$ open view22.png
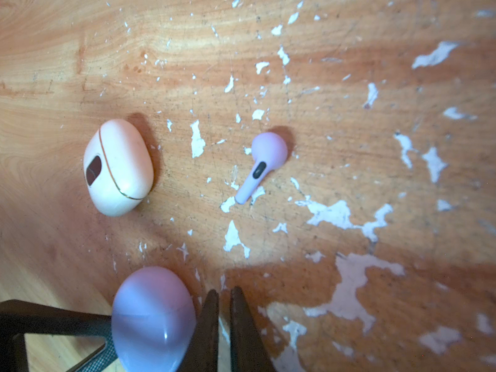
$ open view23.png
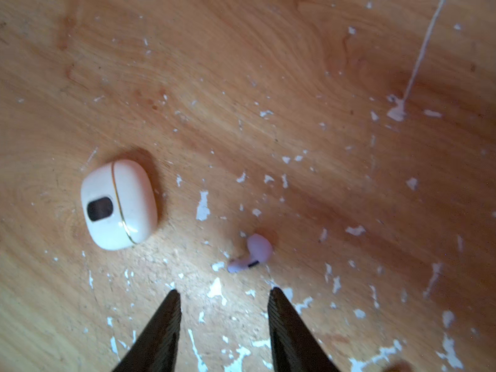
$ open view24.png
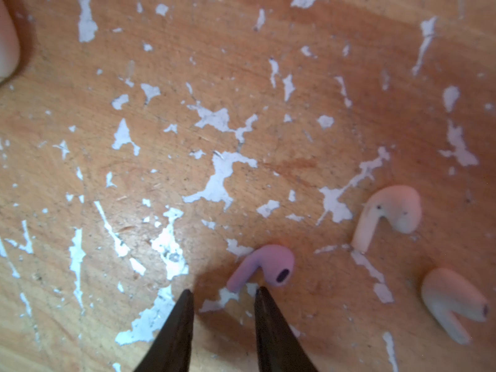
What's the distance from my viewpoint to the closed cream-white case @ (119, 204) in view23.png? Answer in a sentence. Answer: The photo places the closed cream-white case @ (119, 204) in view23.png at a depth of 122 millimetres.
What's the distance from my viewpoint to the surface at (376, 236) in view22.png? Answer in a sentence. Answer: The surface at (376, 236) in view22.png lies at roughly 81 millimetres from the camera.
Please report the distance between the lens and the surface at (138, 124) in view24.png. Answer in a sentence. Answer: Along the camera's viewing axis, the surface at (138, 124) in view24.png is 94 millimetres out.
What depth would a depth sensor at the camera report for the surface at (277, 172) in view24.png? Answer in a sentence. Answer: The surface at (277, 172) in view24.png is at a depth of 97 millimetres.
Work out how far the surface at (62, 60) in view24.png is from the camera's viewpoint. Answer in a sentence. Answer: The distance from the camera to the surface at (62, 60) in view24.png is 91 millimetres.
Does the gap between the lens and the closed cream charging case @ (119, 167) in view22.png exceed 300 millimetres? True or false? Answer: false
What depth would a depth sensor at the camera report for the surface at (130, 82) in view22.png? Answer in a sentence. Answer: The depth of the surface at (130, 82) in view22.png is 144 millimetres.
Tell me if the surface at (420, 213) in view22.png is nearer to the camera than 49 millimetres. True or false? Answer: false
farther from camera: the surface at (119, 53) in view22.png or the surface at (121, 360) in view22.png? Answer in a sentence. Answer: Given the surface at (119, 53) in view22.png and the surface at (121, 360) in view22.png, the farther one from the lens is the surface at (119, 53) in view22.png.
